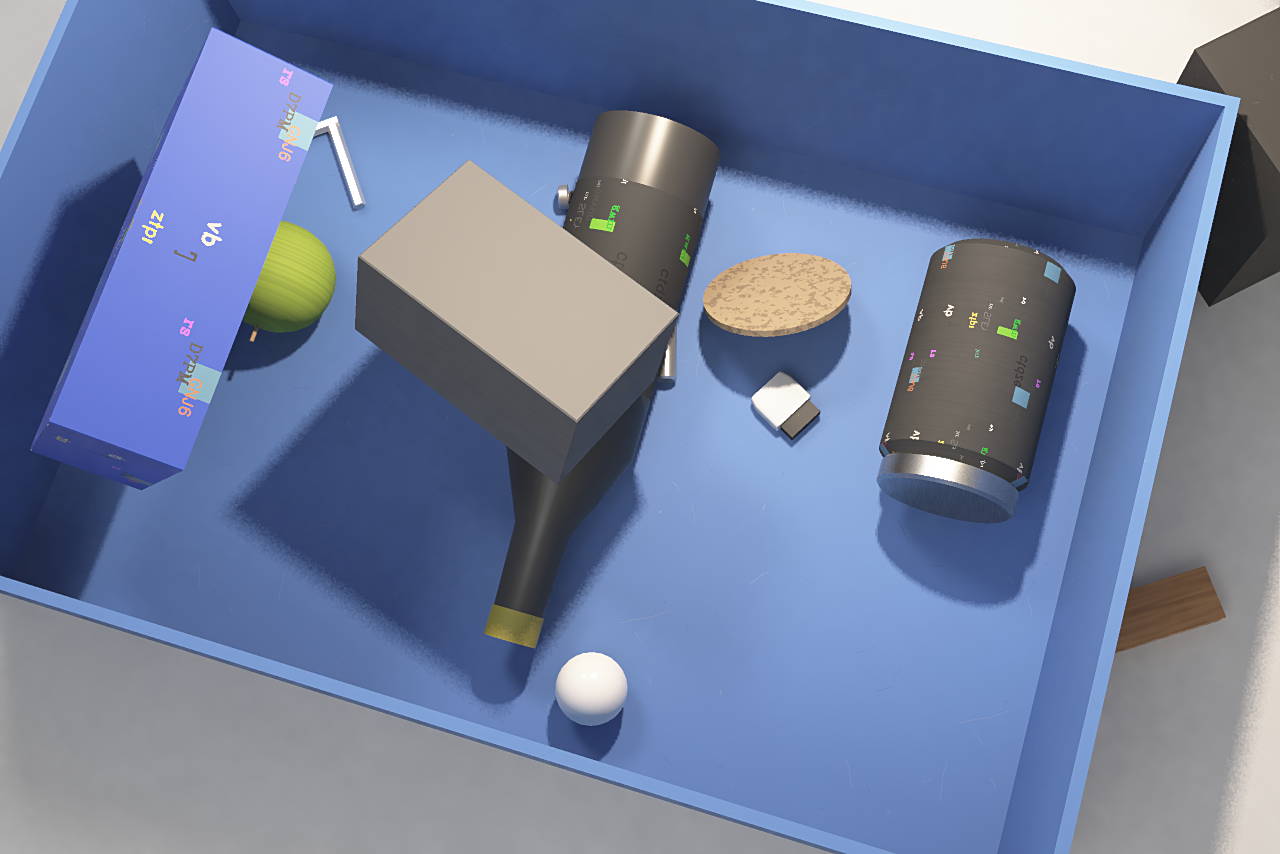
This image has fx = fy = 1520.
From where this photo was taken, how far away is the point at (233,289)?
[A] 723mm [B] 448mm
[A] 723mm
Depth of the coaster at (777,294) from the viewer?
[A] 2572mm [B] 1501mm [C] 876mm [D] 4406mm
[C] 876mm
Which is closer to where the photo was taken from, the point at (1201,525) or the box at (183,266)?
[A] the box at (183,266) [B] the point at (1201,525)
[A] the box at (183,266)
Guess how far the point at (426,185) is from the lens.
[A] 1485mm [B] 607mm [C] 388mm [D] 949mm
[D] 949mm
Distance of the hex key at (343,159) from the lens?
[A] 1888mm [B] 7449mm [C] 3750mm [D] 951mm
[D] 951mm
